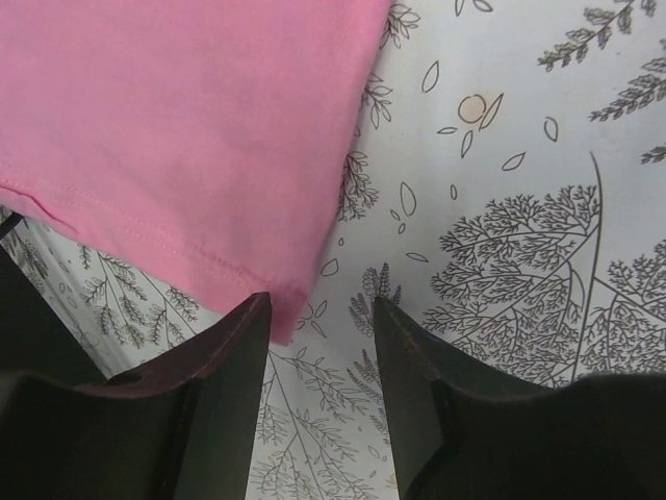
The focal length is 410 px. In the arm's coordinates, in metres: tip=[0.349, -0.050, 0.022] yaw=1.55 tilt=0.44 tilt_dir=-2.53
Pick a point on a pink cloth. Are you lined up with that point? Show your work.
Pink cloth: at (177, 130)
Spot straight below the gripper: (326, 291)
Gap right in the picture ≈ -0.051 m
Gap up in the picture ≈ 0.058 m
Picture right, in the arm's axes = (cos(yaw), sin(yaw)) = (cos(1.55), sin(1.55)) = (0.021, 1.000)
Picture up, in the arm's axes = (-sin(yaw), cos(yaw)) = (-1.000, 0.021)
Move = gap right × picture right + gap up × picture up = -0.051 × (0.021, 1.000) + 0.058 × (-1.000, 0.021) = (-0.059, -0.050) m
New position = tip + move = (0.349, -0.050) + (-0.059, -0.050) = (0.290, -0.100) m
Distance to move = √((-0.059)² + (-0.050)²) = 0.077 m
Lined up (within 0.02 m)? 0.077 ≥ 0.02, so no
